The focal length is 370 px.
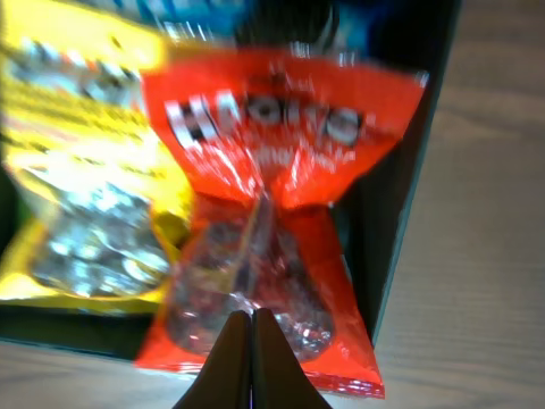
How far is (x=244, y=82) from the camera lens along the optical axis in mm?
144

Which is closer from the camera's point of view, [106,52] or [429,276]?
[106,52]

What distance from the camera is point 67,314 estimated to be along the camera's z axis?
7.35 inches

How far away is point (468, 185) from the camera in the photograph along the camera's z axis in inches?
8.97

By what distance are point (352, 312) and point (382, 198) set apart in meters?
0.055

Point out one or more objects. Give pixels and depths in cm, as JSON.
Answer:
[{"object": "red packet", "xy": [271, 216], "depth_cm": 16.0}, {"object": "container", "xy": [399, 205], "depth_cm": 15.3}, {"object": "yellow packet", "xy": [80, 170], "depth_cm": 16.7}]

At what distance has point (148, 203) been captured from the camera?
0.178m

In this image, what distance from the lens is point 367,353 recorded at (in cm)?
15.7

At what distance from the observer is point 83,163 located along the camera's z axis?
0.166 m

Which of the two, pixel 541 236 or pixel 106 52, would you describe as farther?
pixel 541 236

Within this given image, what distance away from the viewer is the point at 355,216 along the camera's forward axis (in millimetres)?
218

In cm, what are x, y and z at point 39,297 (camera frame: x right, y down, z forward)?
(-11.9, 4.7, 17.9)

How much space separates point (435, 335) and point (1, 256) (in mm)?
266

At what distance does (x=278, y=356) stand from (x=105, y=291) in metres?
0.146

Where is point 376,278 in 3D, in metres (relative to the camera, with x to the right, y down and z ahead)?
(0.046, 0.033, 0.169)

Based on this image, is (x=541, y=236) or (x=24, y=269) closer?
(x=24, y=269)

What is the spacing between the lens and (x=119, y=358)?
17.7cm

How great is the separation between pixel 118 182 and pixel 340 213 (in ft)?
0.410
